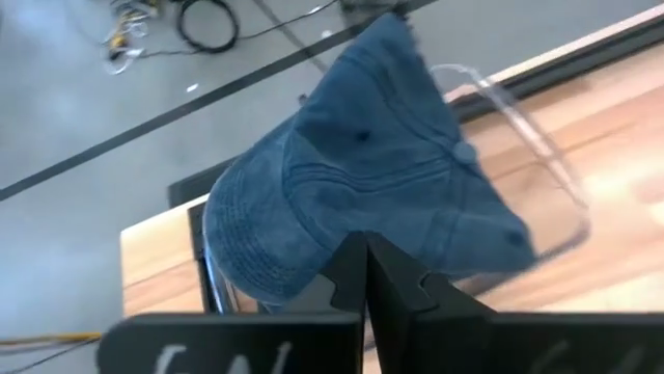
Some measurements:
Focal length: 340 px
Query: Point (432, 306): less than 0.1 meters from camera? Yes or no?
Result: yes
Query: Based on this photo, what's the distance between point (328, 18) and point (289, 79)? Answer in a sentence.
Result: Point (328, 18) and point (289, 79) are 0.38 meters apart.
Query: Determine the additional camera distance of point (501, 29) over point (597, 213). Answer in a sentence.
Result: Along the optical axis, point (501, 29) is offset behind point (597, 213) by 1.07 meters.
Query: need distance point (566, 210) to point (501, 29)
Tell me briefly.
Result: Straight-line distance, point (566, 210) to point (501, 29): 1.35 meters.
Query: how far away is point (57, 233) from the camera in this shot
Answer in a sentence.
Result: Along the camera's viewing axis, point (57, 233) is 1.59 meters out.
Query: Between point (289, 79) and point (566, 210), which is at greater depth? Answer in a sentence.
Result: From the camera's viewpoint, the farther of point (289, 79) and point (566, 210) is point (289, 79).
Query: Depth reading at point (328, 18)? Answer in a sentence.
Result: The distance from the camera to point (328, 18) is 1.63 meters.
